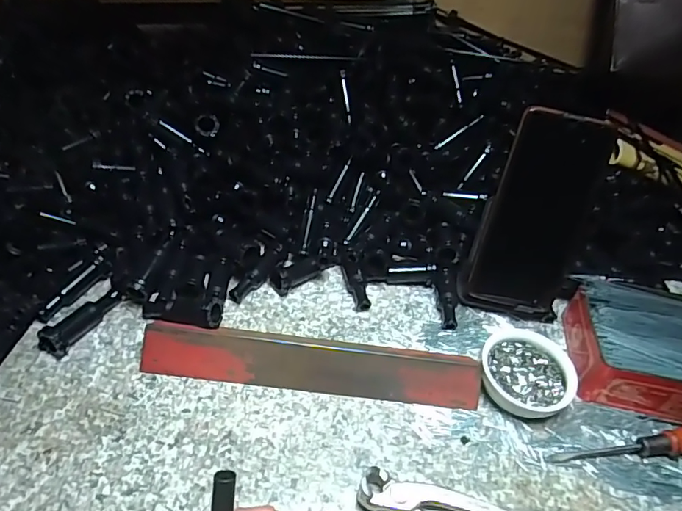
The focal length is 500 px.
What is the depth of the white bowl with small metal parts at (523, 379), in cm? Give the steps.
Endpoints: (481, 374), (577, 374)
Real size ≈ 7.7 cm
Size in pixels = 577 - 481 = 96 px
Distance from the camera = focal length × real size / size in pixels = 500 × 7.7 / 96 = 40.1 cm
